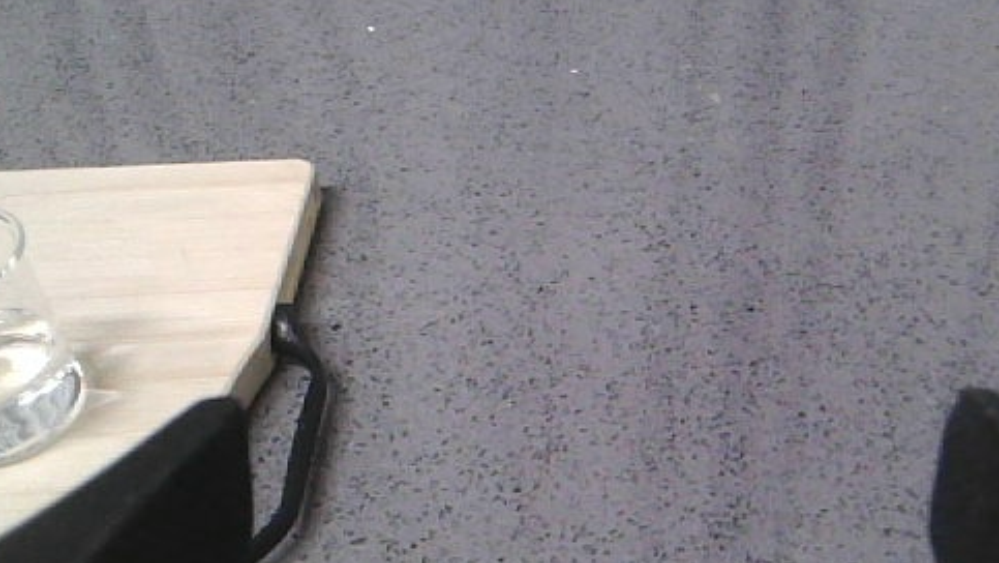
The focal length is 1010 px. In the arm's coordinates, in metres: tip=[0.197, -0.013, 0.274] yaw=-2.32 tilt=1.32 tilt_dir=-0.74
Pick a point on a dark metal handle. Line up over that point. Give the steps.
Dark metal handle: pixel (292, 346)
Spot straight below the gripper: below the image
Gap right in the image ~ -0.112 m
Gap up in the image ~ 0.173 m
Image right, in the arm's axes = (cos(yaw), sin(yaw)) = (cos(-2.32), sin(-2.32)) = (-0.681, -0.732)
Image up, in the arm's axes = (-sin(yaw), cos(yaw)) = (0.732, -0.681)
Move = gap right * image right + gap up * image up = -0.112 * (-0.681, -0.732) + 0.173 * (0.732, -0.681) = (0.203, -0.036) m
New position = tip + move = (0.197, -0.013) + (0.203, -0.036) = (0.400, -0.049) m
Distance to move = sqrt(0.203**2 + (-0.036)**2) = 0.206 m
Lined up before the move (within 0.02 m)? 0.206 >= 0.02, so no
